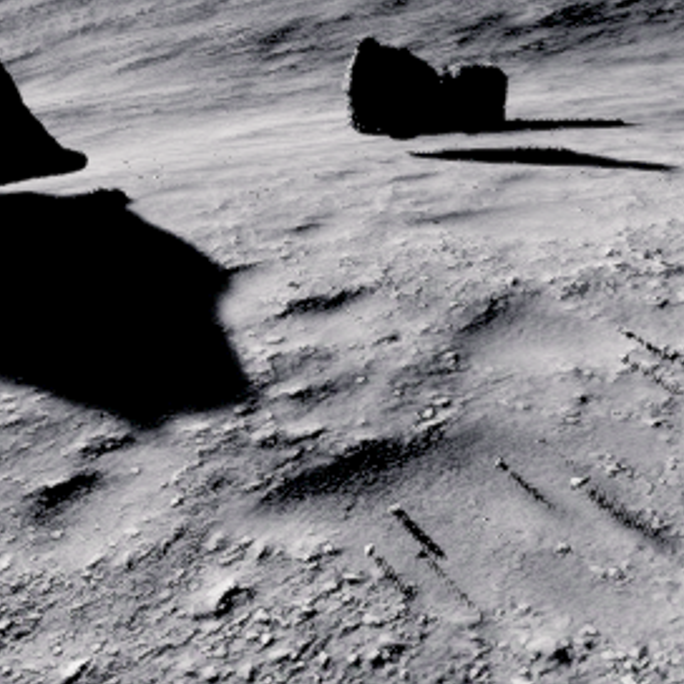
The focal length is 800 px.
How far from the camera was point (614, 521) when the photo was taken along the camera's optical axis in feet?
10.9

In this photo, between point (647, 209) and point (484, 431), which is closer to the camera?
point (484, 431)

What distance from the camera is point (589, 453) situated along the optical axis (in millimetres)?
3724

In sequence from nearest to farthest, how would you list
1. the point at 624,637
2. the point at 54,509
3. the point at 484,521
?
the point at 624,637
the point at 484,521
the point at 54,509

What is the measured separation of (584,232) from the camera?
6.56m

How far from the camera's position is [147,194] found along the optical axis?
373 inches

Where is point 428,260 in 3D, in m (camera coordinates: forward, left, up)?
(6.14, -0.64, 0.64)

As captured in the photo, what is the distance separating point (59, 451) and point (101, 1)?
249 ft

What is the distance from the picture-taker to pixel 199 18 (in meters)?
53.4

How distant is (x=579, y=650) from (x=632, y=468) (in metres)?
1.06

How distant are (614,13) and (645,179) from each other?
35.8m

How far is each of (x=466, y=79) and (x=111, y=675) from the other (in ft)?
55.2

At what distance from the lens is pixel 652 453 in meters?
3.71

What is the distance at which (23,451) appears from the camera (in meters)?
4.05

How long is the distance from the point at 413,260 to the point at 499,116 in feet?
44.0

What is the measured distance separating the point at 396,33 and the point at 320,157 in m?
31.6

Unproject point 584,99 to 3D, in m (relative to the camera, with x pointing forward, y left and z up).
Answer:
(24.33, -7.24, 7.40)

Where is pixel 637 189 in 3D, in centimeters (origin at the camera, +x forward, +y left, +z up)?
(786, -281, 149)

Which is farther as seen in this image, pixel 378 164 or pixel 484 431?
pixel 378 164

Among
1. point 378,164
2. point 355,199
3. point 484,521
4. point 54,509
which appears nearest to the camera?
point 484,521

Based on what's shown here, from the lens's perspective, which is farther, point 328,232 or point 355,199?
point 355,199

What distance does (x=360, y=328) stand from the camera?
507 cm

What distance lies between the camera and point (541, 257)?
600 centimetres
